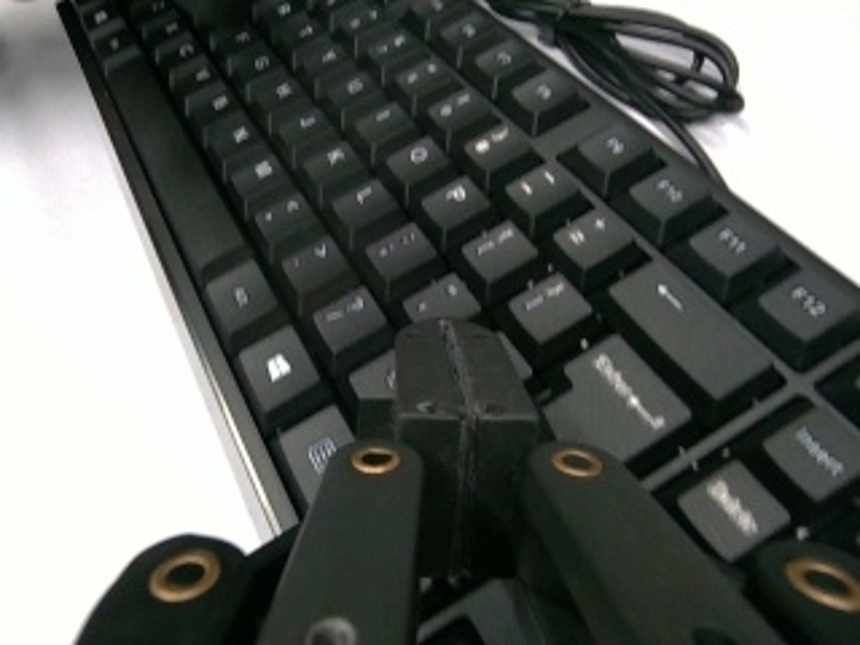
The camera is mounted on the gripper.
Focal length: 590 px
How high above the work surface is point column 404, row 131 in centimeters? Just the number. 2.0
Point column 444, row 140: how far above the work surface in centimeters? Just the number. 1.8
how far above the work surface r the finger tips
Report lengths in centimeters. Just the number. 3.2
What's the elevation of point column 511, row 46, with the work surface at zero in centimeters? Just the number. 2.2
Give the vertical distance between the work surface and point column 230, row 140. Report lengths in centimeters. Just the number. 1.8
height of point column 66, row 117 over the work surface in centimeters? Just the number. 0.0
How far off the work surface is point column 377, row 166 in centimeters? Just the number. 1.7
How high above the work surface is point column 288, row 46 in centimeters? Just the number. 1.9
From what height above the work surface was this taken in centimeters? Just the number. 13.1
